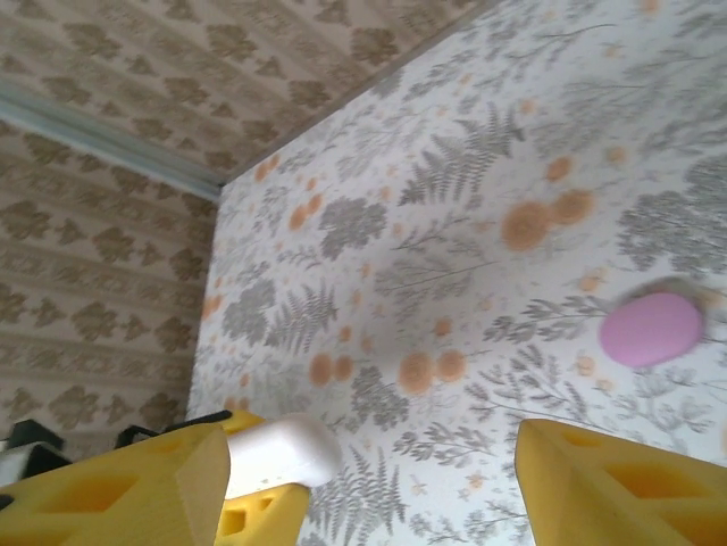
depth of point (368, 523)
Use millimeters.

approximately 429 mm

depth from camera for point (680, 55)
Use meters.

approximately 0.334 m

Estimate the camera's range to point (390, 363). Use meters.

approximately 0.463 m

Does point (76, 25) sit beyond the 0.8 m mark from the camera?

no

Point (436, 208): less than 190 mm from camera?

no

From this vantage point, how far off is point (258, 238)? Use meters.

approximately 0.736 m

